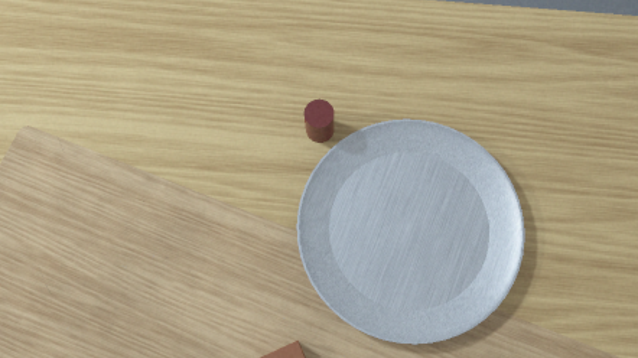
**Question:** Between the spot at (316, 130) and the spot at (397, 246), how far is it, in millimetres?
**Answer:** 128 mm

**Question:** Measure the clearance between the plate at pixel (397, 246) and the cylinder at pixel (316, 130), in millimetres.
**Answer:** 12 mm

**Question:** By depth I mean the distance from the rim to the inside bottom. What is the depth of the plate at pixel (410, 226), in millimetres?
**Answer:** 11 mm

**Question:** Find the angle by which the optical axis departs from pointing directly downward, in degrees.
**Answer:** 15 degrees

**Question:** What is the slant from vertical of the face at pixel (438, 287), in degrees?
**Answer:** 90 degrees

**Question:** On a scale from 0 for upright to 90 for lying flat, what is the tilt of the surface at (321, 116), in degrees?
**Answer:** 89 degrees

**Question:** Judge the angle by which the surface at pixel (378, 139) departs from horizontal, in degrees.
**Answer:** 20 degrees

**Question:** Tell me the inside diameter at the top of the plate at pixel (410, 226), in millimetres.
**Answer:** 201 mm

